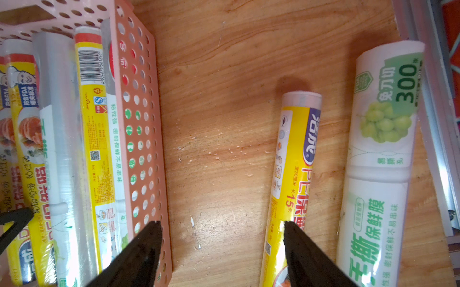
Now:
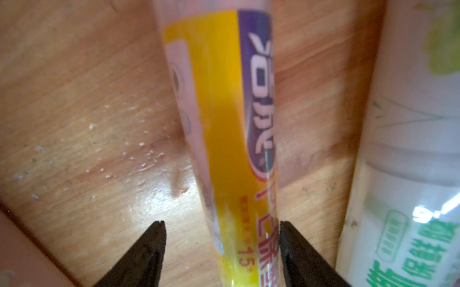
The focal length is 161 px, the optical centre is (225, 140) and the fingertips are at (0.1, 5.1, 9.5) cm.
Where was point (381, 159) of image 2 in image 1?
[352, 172]
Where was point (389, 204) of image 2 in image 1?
[356, 194]
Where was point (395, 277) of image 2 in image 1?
[363, 241]
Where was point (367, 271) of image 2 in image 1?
[350, 243]
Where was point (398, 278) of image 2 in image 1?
[365, 242]
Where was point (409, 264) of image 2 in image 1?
[368, 230]
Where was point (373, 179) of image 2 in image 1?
[349, 183]
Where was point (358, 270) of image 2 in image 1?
[347, 244]
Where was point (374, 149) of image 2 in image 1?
[349, 168]
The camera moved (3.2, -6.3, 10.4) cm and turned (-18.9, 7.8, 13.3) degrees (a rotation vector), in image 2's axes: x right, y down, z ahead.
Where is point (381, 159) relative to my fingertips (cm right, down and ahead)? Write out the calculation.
Same point in image 1: (352, 172)
Lens distortion: small
Without the rotation = (352, 172) rotated by (18.9, -7.8, -13.3) degrees = (319, 93)
Shift in y = 93 - 159 = -66 px
Pixels from centre = 93 - 140 = -47 px
Depth = (focal length * move down - pixels from centre * move ahead) / shift = (161 * (-6.3) - (-47) * 10.4) / (-66) = (-1014.3 - (-488.8)) / (-66) = -525.5 / (-66) = 8.0 cm
Right of the camera = (x - centre x) * depth / focal length = (381 - 225) * 8.0 / 161 = 7.8 cm
Down from the camera = (y - centre y) * depth / focal length = (159 - 140) * 8.0 / 161 = 0.9 cm
Offset = (right, down, depth) - fingertips = (7.8, 0.9, 8.0) - (0.1, 5.1, 9.5) = (7.7, -4.2, -1.5) cm
Between the fingers? no
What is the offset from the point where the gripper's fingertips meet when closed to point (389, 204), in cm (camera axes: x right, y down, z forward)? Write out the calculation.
Same point in image 1: (356, 194)
Lens distortion: small
Without the rotation = (356, 194) rotated by (18.9, -7.8, -13.3) degrees = (323, 112)
Shift in y = 112 - 204 = -92 px
Pixels from centre = 112 - 140 = -28 px
Depth = (focal length * move down - pixels from centre * move ahead) / shift = (161 * (-6.3) - (-28) * 10.4) / (-92) = (-1014.3 - (-291.2)) / (-92) = -723.1 / (-92) = 7.9 cm
Right of the camera: about 8.1 cm
Down from the camera: about 2.9 cm
Offset = (right, down, depth) - fingertips = (8.1, 2.9, 7.9) - (0.1, 5.1, 9.5) = (8.0, -2.2, -1.6) cm
Between the fingers? no
